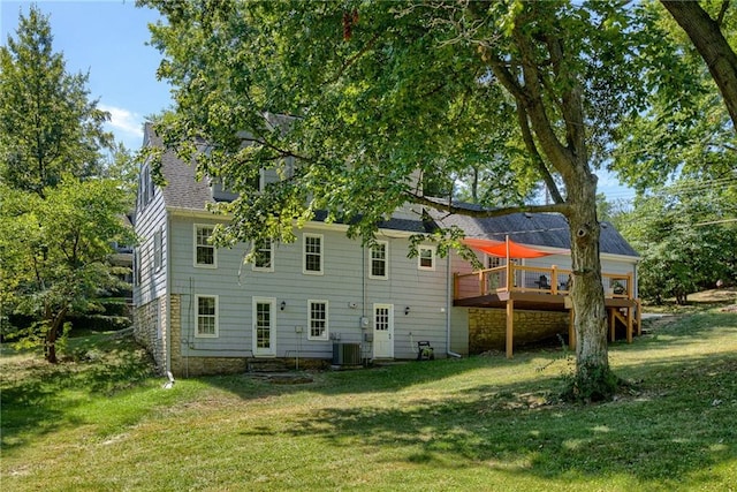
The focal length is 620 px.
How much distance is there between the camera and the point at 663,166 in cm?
1285

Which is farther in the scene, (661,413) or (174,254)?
(174,254)

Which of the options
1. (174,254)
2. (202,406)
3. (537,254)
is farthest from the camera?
(537,254)

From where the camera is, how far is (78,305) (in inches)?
651

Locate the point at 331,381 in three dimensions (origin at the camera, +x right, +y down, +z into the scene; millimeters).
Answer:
(-920, 3340, 15352)

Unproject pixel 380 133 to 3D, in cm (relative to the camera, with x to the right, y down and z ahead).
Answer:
(20, -182, 1009)

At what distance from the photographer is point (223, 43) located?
40.5 feet

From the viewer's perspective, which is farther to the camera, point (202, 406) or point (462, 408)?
point (202, 406)

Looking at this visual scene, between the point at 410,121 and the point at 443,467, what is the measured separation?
5422mm

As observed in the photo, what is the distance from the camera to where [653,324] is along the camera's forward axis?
22.1 meters

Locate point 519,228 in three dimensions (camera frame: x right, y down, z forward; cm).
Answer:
(534, -61, 2202)

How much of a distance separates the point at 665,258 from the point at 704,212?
2.43 metres

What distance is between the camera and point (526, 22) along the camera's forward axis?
8180mm

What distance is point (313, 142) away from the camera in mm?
11172

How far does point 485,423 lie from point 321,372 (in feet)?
28.6

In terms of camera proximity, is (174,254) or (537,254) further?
(537,254)

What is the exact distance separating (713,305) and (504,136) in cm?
1877

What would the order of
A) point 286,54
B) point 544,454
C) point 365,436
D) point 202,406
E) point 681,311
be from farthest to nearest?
point 681,311
point 202,406
point 286,54
point 365,436
point 544,454

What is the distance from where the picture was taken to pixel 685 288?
27375 mm

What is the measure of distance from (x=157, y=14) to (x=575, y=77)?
8.52 m

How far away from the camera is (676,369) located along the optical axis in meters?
11.1

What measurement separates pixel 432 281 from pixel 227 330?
21.9 ft

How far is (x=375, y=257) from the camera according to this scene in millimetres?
18922
